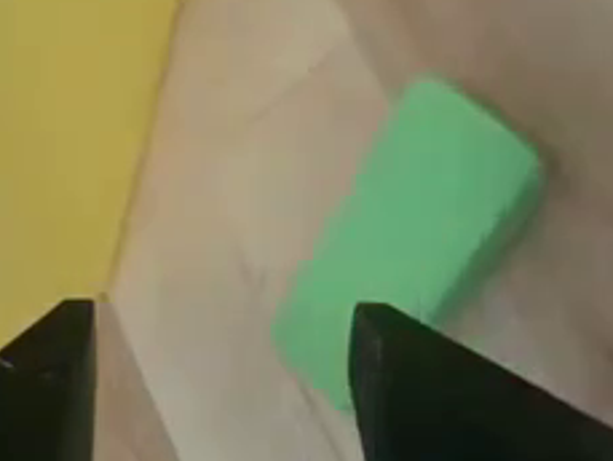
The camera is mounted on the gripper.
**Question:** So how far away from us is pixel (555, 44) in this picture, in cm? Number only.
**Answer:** 12.2

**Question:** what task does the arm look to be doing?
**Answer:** likely grasping a green block

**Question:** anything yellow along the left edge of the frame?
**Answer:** Yes, there's a yellow area at the upper left.

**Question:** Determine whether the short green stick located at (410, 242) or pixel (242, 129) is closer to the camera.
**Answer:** short green stick located at (410, 242)

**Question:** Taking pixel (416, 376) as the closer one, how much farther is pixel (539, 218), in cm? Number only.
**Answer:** 4.0

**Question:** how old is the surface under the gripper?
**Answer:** Can't tell its age from a photo.

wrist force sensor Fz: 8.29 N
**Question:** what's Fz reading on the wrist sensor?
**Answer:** Fz is reading 8.29 N.

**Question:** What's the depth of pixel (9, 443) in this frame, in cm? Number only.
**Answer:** 6.6

